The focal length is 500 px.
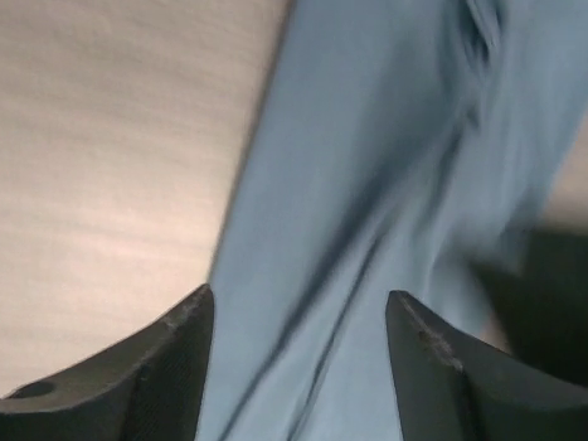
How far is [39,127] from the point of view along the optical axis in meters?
0.24

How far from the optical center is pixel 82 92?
237mm

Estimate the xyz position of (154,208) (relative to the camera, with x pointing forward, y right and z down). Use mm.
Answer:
(268, -75, -6)

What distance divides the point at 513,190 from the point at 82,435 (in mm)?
345

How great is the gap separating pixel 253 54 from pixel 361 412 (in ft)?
0.90

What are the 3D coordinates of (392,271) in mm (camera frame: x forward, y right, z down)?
(338, 68, 35)

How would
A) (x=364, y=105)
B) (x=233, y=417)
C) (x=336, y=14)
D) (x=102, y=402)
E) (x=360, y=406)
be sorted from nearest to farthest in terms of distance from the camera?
(x=102, y=402)
(x=336, y=14)
(x=364, y=105)
(x=233, y=417)
(x=360, y=406)

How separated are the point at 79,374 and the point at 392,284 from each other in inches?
11.02

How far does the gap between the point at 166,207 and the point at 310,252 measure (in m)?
0.09

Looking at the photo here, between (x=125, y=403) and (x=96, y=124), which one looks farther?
(x=96, y=124)

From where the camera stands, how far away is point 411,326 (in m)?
0.11

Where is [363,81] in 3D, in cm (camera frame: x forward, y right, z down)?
(28.2, 4.0, -7.9)

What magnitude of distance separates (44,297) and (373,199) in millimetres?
196

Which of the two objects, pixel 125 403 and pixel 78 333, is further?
pixel 78 333

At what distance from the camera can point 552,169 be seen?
356 millimetres

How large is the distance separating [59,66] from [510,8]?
0.26m

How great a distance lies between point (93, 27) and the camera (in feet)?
0.75

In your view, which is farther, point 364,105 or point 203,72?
point 364,105

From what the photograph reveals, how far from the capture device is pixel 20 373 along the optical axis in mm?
275

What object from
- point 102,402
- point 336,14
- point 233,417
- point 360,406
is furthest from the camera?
point 360,406

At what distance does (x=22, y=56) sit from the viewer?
0.734ft

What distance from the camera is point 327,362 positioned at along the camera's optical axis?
34.9 cm

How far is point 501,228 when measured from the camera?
0.35 meters
